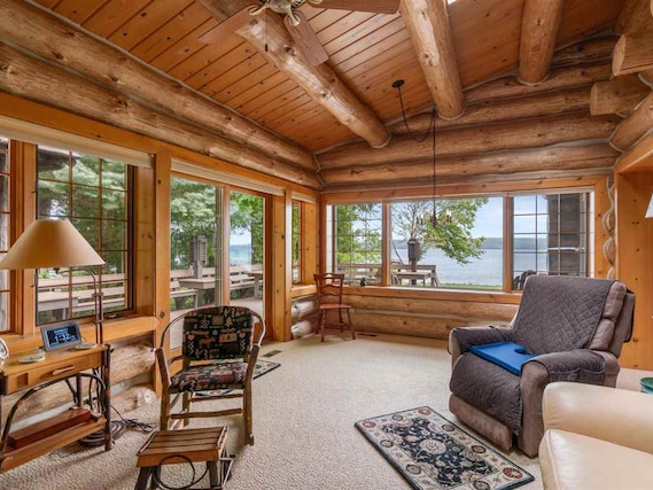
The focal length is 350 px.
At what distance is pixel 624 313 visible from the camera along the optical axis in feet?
7.41

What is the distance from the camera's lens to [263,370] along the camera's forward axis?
3.70m

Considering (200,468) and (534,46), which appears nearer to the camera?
(200,468)

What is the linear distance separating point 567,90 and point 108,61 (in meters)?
4.60

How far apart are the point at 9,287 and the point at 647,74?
512 centimetres

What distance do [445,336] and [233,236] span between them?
3145 millimetres

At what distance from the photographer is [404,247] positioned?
553cm

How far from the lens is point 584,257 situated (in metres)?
4.17

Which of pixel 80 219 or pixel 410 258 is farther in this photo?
pixel 410 258

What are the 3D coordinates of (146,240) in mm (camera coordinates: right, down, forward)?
(-1586, -41, 3159)

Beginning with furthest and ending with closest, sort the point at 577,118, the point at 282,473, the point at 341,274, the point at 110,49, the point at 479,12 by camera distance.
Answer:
the point at 341,274
the point at 577,118
the point at 479,12
the point at 110,49
the point at 282,473

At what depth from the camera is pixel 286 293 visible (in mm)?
4811

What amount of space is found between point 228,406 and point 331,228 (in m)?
3.42

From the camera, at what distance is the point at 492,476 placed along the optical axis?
1.93 m

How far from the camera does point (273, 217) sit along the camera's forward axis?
483cm

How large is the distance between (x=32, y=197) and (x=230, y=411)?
1.98 metres

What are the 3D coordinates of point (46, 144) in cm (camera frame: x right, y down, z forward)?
(-189, -68, 245)

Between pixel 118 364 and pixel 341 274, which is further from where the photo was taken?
pixel 341 274

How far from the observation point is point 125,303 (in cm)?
318

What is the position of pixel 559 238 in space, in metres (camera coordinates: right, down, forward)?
(2.95, -0.09, 4.29)

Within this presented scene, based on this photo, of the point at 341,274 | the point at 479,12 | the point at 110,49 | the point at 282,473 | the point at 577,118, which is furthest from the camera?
the point at 341,274

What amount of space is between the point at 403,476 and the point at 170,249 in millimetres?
2691

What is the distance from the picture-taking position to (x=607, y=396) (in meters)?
1.50
